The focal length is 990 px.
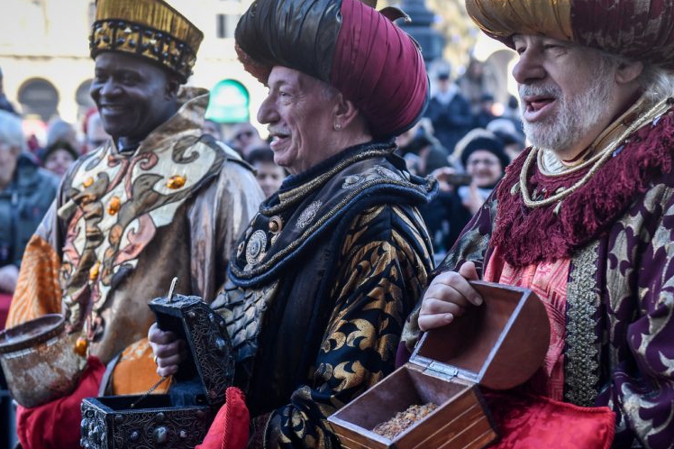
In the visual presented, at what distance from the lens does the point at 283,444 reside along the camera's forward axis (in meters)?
2.58

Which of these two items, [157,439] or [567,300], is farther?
[157,439]

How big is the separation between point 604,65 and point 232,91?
30.4 feet

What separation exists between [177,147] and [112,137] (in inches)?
12.3

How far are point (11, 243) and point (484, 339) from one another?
453 cm

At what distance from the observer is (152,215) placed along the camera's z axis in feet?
11.4

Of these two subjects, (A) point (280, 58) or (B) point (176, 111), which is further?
(B) point (176, 111)

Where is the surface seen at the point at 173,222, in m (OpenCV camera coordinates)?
(-0.56, -0.01, 3.45)

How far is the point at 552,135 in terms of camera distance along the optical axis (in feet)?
7.02

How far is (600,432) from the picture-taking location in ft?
5.73

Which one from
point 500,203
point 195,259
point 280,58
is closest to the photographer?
point 500,203

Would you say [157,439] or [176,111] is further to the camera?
[176,111]

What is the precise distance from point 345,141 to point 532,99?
0.89 metres

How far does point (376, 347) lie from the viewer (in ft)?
8.50

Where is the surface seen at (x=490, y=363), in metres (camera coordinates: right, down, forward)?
(0.29, 0.26, 1.84)

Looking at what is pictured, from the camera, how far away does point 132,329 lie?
3.40 metres

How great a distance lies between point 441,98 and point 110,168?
28.4 ft

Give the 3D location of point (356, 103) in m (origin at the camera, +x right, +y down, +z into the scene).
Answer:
(0.06, -0.36, 2.92)

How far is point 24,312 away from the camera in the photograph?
3.70 metres

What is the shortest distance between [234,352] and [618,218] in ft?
4.11

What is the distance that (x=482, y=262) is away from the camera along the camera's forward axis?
2348 mm

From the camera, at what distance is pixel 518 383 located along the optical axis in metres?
1.87

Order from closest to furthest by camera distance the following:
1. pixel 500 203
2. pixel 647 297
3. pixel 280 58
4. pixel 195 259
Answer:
pixel 647 297 < pixel 500 203 < pixel 280 58 < pixel 195 259
